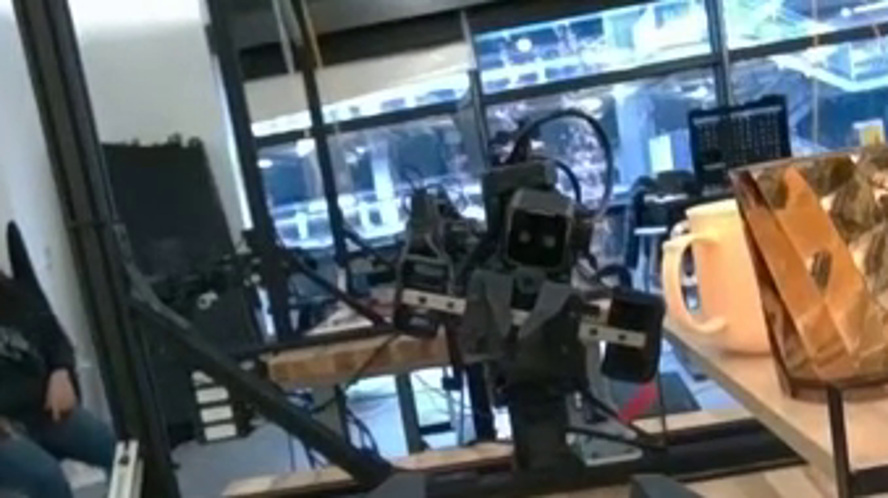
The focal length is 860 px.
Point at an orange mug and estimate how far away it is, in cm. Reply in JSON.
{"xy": [708, 234], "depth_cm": 49.8}
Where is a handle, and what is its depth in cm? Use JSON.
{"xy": [713, 326], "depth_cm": 50.5}
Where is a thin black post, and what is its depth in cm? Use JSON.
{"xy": [95, 208], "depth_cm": 73.9}
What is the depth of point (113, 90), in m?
3.695
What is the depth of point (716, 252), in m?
0.499
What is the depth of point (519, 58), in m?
4.325
